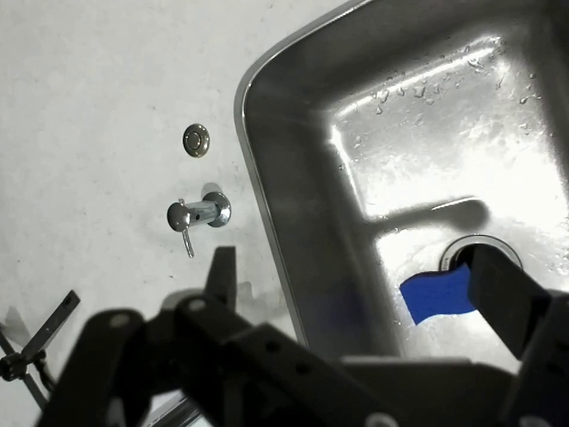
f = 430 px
If I'm looking through this camera, how far away is the spot at (49, 272), in centimeters? about 77.9 centimetres
If I'm looking through this camera, how far away is the spot at (437, 281), in centimeters? about 70.3 centimetres
If I'm looking through this camera, how far away is the spot at (525, 97), in centimeters? about 64.1 centimetres
If I'm looking through this camera, how far away is the spot at (85, 37), in centimeters? about 67.1 centimetres
